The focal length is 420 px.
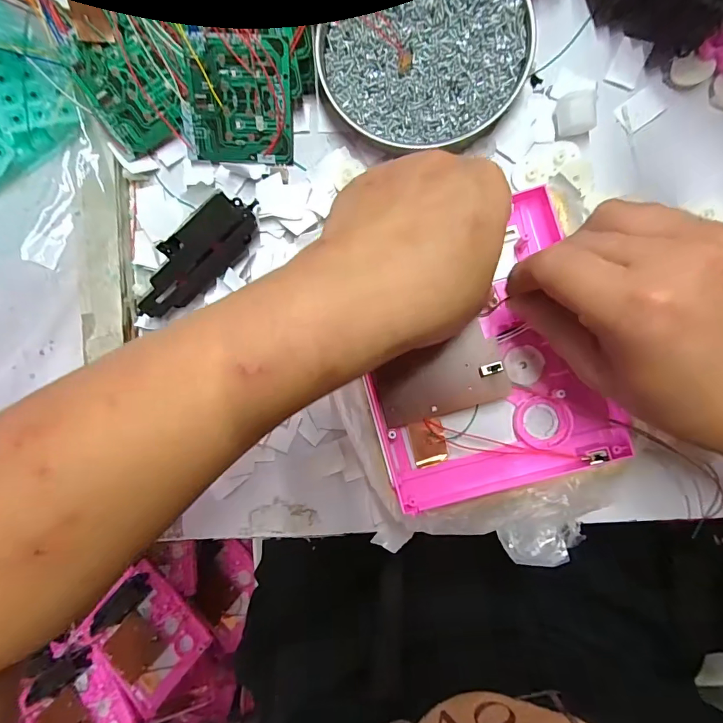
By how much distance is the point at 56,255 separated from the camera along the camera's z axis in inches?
11.66

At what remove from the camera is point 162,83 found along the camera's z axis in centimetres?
27.8

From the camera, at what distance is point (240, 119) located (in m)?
0.284

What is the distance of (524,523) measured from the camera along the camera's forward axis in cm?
24.5

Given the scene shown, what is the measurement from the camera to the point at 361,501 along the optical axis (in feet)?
0.949

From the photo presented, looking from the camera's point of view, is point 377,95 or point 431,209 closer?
point 431,209

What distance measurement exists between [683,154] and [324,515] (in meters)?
0.342

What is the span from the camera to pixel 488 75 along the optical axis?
0.274m

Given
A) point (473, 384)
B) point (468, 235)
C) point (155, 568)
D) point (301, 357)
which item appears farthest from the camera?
point (155, 568)

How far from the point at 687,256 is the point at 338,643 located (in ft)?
1.097

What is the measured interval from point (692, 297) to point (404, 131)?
0.210 meters

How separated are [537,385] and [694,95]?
22.3 centimetres

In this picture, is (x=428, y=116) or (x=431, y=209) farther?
(x=428, y=116)

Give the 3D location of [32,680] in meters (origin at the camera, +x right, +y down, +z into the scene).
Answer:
(-0.505, 0.488, 0.645)

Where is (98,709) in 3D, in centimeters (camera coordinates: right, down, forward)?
(-38.3, 50.7, 61.2)

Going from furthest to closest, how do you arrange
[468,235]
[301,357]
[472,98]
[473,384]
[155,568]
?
[155,568] → [472,98] → [473,384] → [468,235] → [301,357]

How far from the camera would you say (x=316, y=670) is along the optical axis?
1.047ft

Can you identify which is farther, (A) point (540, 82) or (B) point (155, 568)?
(B) point (155, 568)

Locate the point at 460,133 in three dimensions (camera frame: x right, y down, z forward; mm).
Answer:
(65, -150, 278)

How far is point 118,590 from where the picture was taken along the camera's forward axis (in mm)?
630

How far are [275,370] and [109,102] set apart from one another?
10.63 inches

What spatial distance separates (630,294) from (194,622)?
2.338ft

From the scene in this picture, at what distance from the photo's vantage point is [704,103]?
0.276m
